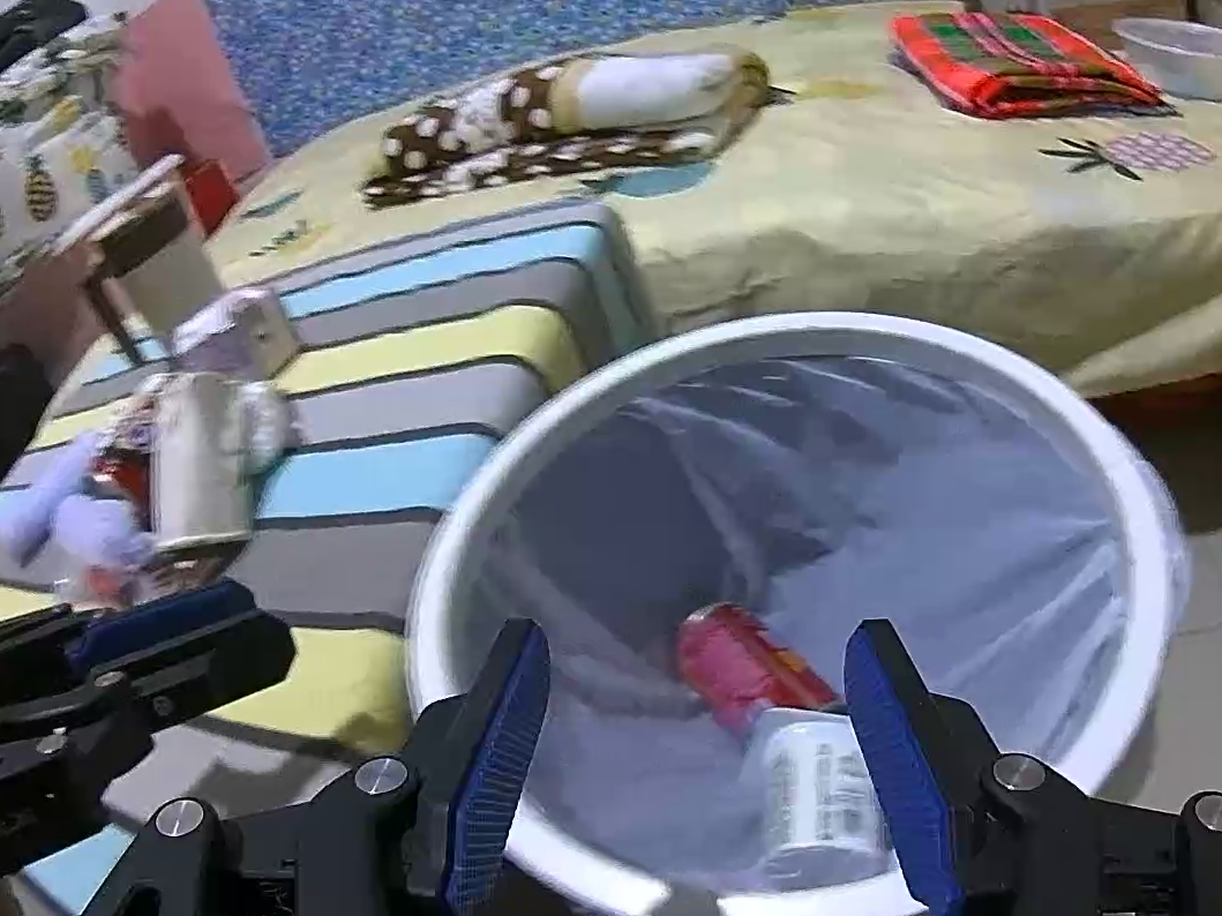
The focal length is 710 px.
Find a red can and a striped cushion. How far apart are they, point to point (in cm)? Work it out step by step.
Red can: pixel (743, 667), depth ≈ 32.9 cm
Striped cushion: pixel (432, 378), depth ≈ 34.5 cm
Difference across the image ≈ 21.0 cm
Depth difference = 34.5 - 32.9 = 1.6 cm
Total distance = √(difference across the image² + depth difference²) = √(21.0² + 1.6²) = 21.1 cm
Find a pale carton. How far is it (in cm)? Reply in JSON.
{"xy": [195, 459], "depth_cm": 27.0}
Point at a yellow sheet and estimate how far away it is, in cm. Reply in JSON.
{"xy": [939, 217], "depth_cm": 52.8}
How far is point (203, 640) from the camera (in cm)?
13.8
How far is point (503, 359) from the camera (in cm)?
34.5
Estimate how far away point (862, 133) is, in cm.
67.4
